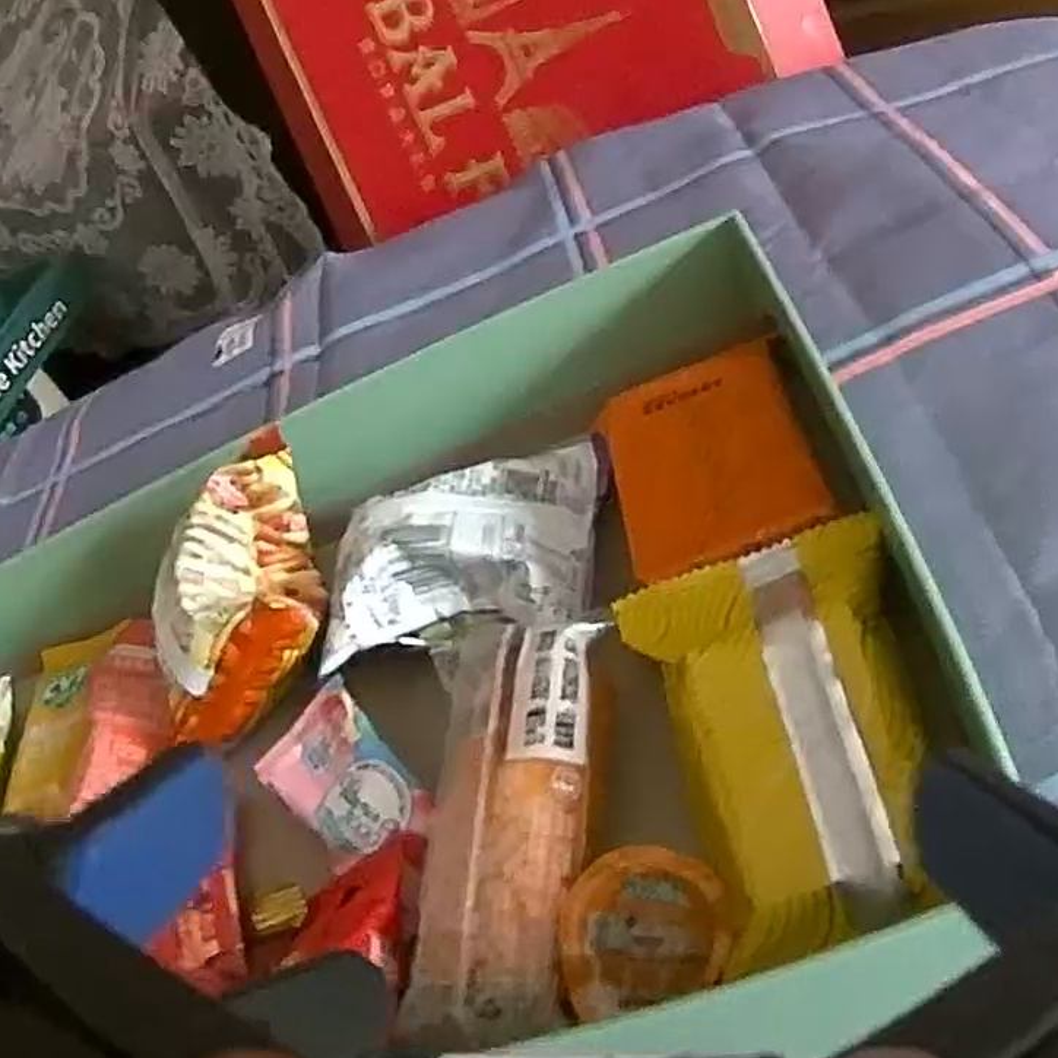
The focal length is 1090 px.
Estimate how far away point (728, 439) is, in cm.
31.6
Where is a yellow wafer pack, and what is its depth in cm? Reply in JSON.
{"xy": [776, 700], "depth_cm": 23.6}
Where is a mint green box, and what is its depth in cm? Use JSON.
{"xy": [906, 554], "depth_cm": 22.8}
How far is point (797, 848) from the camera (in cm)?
21.6
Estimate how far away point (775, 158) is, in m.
0.47
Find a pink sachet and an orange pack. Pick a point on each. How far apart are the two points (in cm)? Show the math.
Pink sachet: pixel (342, 772), depth ≈ 29.1 cm
Orange pack: pixel (709, 465), depth ≈ 31.4 cm
Difference across the image ≈ 13.4 cm
Depth difference = 31.4 − 29.1 = 2.3 cm
Total distance = √(difference across the image² + depth difference²) = √(13.4² + 2.3²) = 13.6 cm
